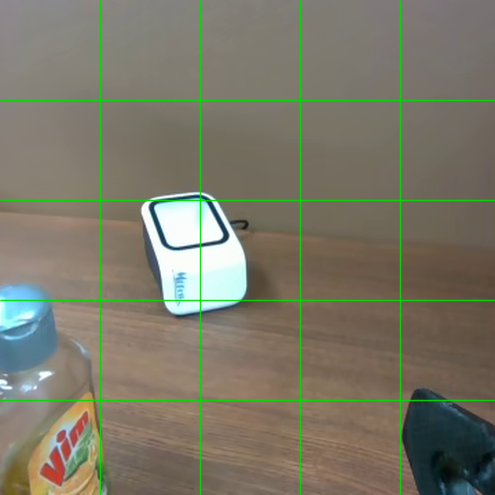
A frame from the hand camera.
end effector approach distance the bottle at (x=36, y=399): 0.072m
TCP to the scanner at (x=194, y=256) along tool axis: 0.327m
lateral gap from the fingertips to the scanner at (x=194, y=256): 0.003m right
